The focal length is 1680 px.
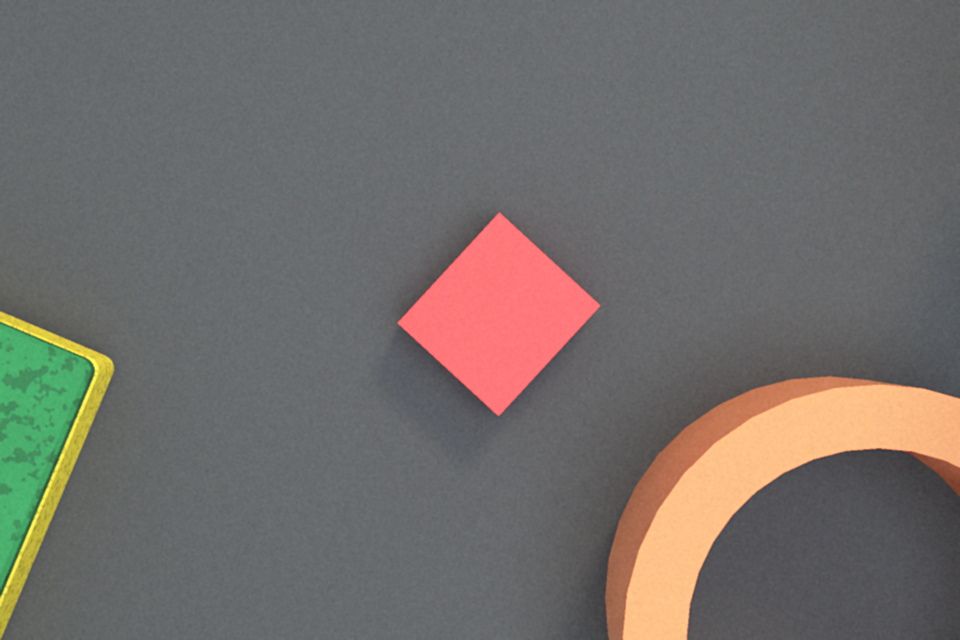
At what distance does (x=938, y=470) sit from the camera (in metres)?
0.376

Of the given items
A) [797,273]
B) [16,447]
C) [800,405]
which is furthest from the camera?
[797,273]

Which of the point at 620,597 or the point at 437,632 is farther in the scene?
the point at 437,632

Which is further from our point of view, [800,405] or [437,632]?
[437,632]

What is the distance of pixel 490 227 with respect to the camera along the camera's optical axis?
367mm

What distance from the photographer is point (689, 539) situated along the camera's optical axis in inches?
13.19

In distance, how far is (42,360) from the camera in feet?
1.173

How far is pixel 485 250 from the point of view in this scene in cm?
36.7

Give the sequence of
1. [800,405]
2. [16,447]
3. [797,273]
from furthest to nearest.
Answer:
1. [797,273]
2. [16,447]
3. [800,405]

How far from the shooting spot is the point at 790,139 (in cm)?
38.3

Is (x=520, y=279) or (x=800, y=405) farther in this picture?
(x=520, y=279)

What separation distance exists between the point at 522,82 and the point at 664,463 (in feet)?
0.302

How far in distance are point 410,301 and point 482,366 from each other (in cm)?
2.7

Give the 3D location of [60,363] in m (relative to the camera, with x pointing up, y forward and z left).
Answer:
(-0.009, 0.358, 0.089)

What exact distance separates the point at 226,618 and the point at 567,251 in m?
0.114

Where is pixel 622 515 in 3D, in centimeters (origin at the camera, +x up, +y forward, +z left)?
(-4.4, 38.2, -3.2)

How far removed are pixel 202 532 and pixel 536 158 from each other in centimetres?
11.4

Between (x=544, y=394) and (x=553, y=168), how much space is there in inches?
2.03

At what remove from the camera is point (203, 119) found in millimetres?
383

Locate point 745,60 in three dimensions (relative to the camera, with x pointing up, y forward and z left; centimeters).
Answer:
(5.9, 38.3, -6.0)

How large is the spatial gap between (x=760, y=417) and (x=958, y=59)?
0.106 metres

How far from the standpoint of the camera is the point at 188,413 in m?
0.383

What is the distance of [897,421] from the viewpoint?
335 mm
